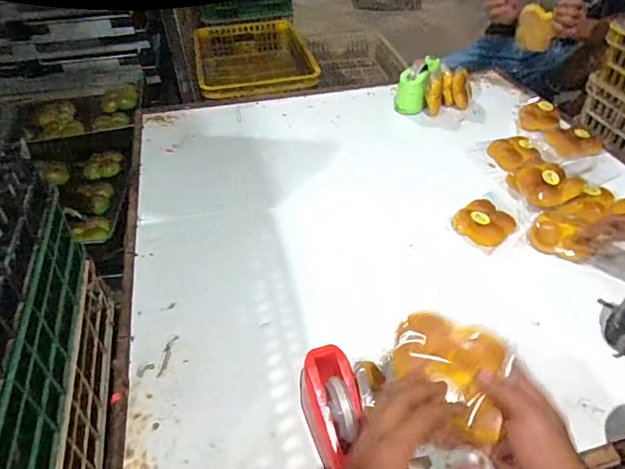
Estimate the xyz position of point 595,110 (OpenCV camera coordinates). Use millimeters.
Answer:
(787, -344, 1234)

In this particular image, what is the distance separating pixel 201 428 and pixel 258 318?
216mm

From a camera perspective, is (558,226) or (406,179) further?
(406,179)

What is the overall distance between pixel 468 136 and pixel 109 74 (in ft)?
4.326

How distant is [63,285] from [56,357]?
11.0cm

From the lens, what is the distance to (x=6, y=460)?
0.420 meters

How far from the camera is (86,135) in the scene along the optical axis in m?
1.520

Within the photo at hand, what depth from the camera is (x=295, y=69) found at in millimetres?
2126

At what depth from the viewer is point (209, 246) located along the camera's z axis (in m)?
0.970

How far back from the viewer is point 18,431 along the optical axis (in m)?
0.448

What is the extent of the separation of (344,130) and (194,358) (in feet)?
2.725

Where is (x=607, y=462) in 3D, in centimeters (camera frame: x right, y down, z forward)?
(41.4, 32.1, 62.3)

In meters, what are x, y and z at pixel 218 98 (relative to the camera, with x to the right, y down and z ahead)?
(-0.329, -0.477, 1.553)

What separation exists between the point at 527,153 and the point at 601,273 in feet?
1.266

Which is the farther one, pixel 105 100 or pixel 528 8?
pixel 105 100

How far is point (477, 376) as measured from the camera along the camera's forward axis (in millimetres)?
424

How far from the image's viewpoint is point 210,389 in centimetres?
72.4

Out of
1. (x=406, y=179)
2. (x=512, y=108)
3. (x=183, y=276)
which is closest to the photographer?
(x=183, y=276)

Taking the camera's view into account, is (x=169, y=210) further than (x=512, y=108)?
No

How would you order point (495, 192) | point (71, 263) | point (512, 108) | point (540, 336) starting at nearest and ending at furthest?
point (71, 263)
point (540, 336)
point (495, 192)
point (512, 108)

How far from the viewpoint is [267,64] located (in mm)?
2100

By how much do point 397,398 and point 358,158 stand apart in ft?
3.049

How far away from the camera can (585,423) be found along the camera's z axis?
2.203ft
